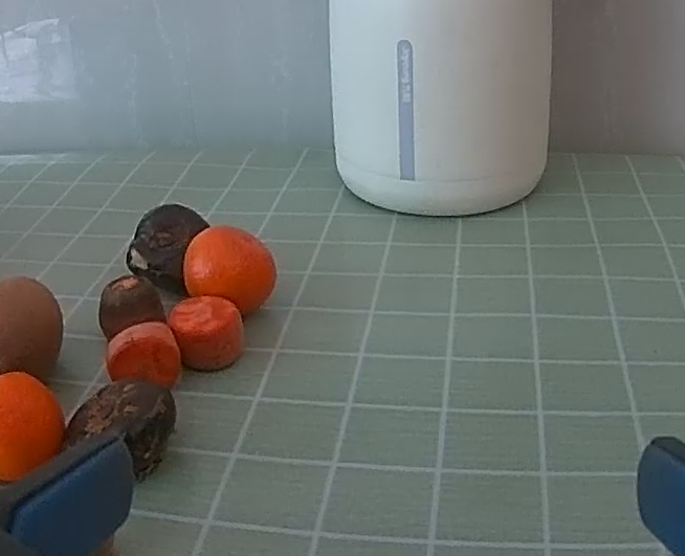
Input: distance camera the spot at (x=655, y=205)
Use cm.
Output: 45.2
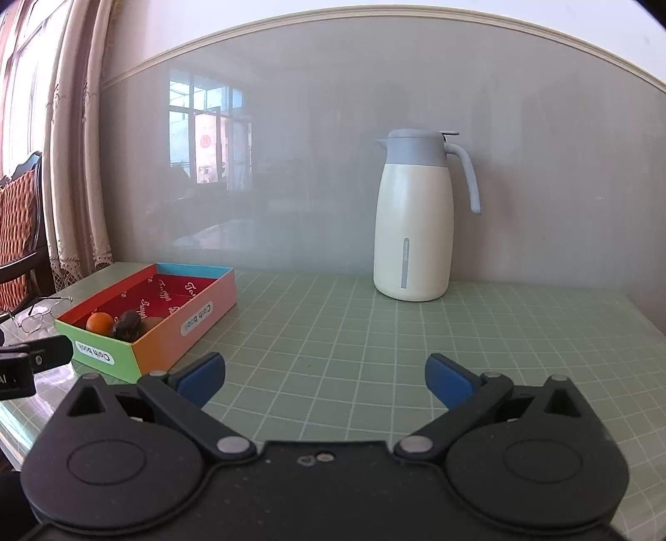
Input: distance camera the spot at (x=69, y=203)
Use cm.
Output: 63.6
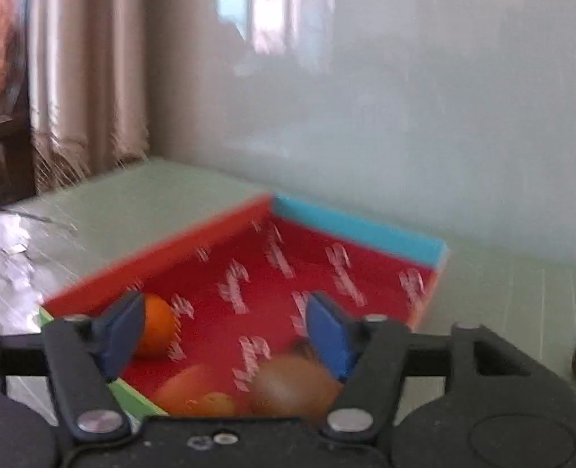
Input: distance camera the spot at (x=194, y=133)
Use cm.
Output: 70.0
